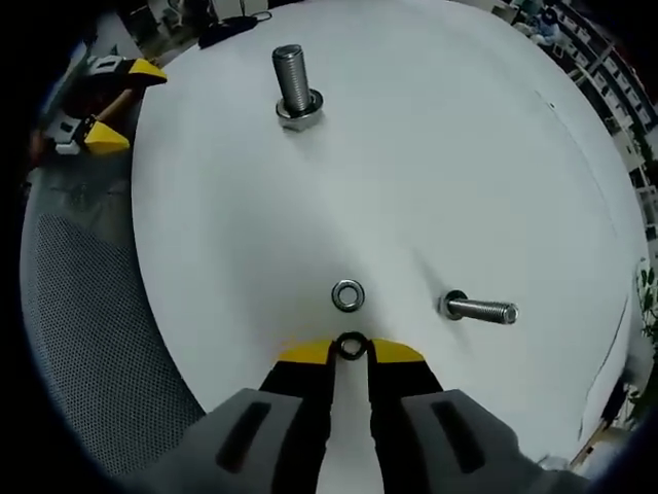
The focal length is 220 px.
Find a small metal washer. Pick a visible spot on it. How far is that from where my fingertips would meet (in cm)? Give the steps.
Where the fingertips would meet: pixel (360, 334), depth: about 12.8 cm
Small metal washer: pixel (345, 283), depth: about 12.9 cm
Ahead = object depth - fingertip depth = 12.9 - 12.8 = 0.1 cm
Right of the fingertips: about -0.9 cm
Down from the fingertips: about -3.3 cm
Distance = sqrt(ahead^2 + right^2 + down^2) = sqrt(0.1^2 + (-0.9)^2 + (-3.3)^2) = 3.4 cm
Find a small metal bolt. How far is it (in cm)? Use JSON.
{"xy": [455, 306], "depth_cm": 10.9}
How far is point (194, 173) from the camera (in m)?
0.14
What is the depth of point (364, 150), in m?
0.14
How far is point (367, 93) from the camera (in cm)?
15.7
